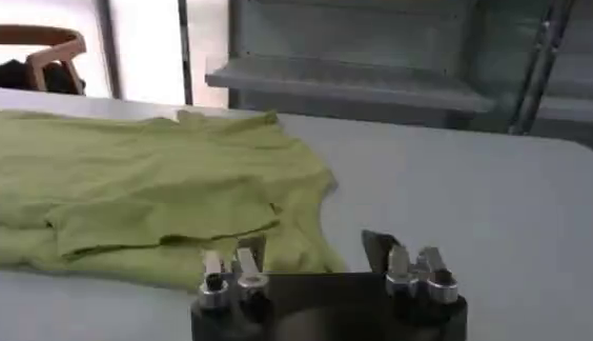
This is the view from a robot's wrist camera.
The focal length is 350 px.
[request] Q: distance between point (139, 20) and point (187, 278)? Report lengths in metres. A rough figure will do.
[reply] Approx. 1.8 metres
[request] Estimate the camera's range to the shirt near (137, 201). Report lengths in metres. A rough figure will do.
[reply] Approx. 0.3 metres
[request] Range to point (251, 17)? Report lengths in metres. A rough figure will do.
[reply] Approx. 1.4 metres
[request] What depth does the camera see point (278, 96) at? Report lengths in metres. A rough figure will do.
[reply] Approx. 1.4 metres
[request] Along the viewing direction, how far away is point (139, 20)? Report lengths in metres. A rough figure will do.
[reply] Approx. 1.7 metres
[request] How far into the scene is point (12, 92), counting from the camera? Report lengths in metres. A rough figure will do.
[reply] Approx. 0.6 metres
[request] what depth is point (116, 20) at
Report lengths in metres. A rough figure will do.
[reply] Approx. 1.7 metres
